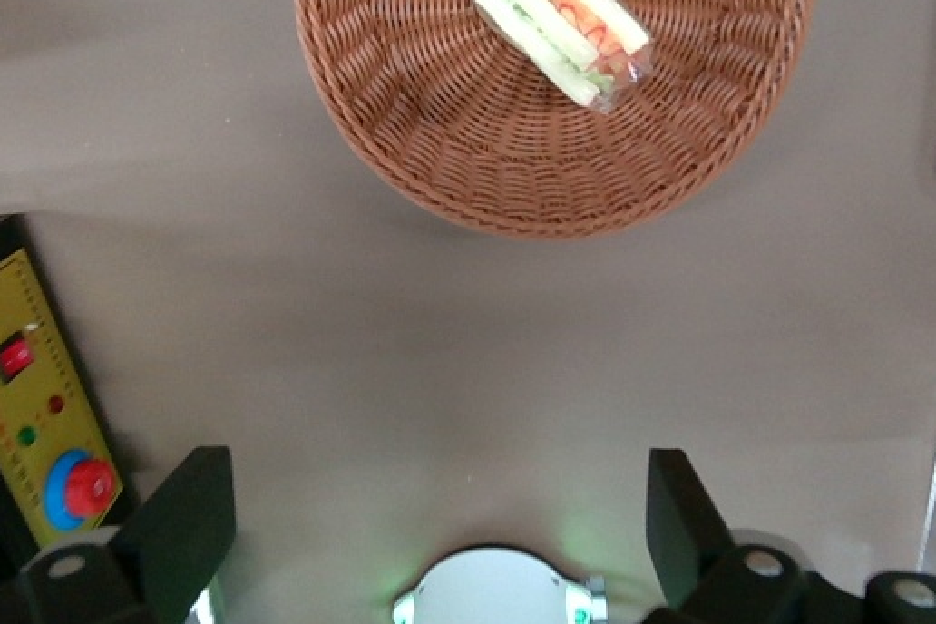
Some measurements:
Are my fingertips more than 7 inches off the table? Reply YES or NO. YES
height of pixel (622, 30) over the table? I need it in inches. Approximately 4.8 inches
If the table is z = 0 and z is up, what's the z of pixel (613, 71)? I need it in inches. Approximately 5.1 inches
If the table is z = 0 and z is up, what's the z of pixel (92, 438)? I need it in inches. Approximately 1.0 inches
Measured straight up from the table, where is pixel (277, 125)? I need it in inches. Approximately 0.0 inches
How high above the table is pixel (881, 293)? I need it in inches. Approximately 0.0 inches
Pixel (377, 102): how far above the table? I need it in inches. Approximately 1.3 inches
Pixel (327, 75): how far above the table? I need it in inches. Approximately 2.2 inches
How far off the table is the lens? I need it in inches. Approximately 18.4 inches
